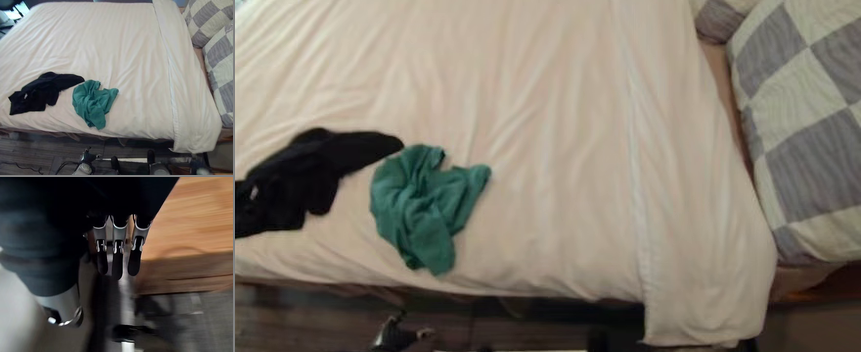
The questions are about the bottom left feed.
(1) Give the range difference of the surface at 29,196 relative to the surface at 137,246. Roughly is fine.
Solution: Around -7 cm.
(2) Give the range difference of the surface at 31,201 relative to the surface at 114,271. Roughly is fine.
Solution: Around -8 cm.
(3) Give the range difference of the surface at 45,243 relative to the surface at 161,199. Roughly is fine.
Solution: Around 2 cm.
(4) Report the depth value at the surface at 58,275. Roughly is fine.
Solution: Around 15 cm.
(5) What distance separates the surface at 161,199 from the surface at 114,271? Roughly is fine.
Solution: Around 10 cm.
